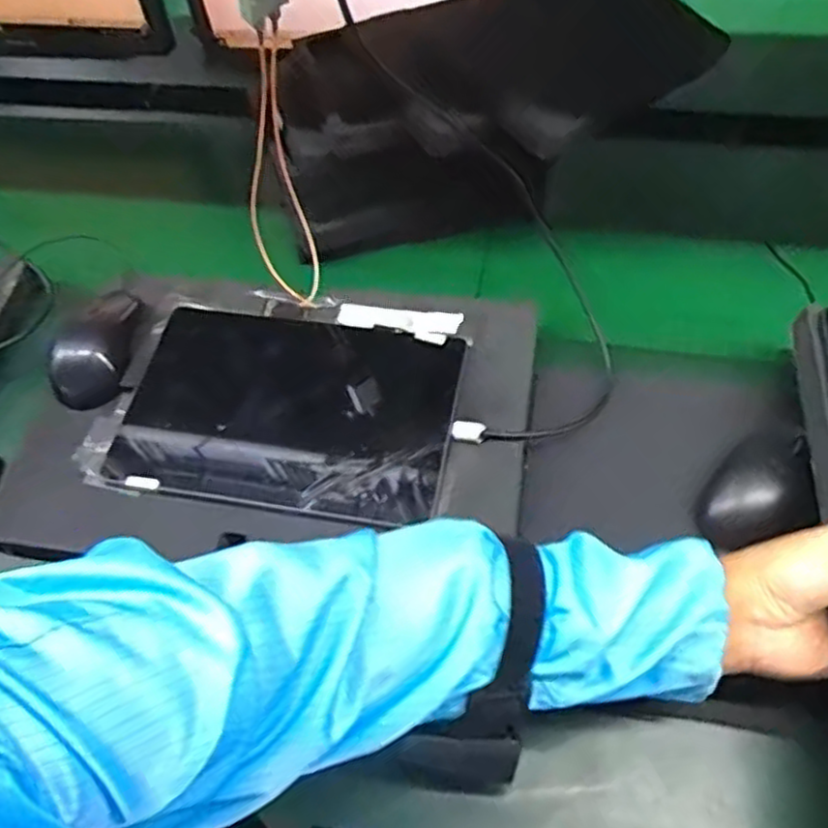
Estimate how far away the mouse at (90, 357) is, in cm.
61.0
